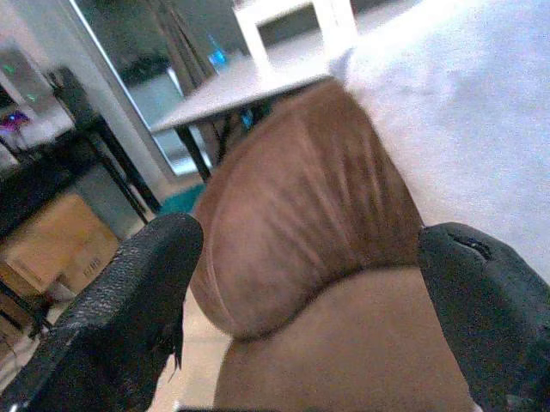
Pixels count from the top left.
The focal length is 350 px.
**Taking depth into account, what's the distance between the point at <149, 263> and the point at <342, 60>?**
27.9 cm

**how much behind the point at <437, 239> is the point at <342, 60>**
20.8 cm

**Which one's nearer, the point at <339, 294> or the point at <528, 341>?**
The point at <528, 341>

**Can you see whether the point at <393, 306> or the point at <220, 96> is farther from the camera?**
The point at <220, 96>

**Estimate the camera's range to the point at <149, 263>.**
7.0 cm

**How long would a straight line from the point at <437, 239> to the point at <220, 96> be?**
93.3 cm

